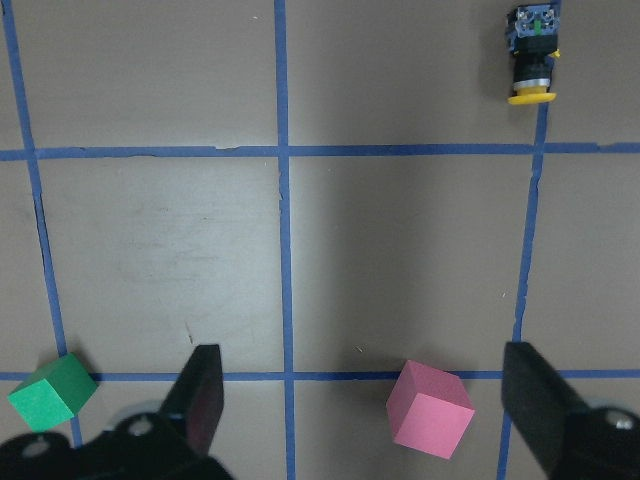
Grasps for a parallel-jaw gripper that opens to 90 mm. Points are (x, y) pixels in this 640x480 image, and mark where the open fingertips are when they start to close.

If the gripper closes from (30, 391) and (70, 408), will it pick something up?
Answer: No

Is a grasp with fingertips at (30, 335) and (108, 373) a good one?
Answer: No

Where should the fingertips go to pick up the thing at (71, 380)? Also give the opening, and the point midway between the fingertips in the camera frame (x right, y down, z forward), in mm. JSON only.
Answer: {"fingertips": [[30, 352], [82, 422]], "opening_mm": 90, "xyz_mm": [-275, 152, 472]}

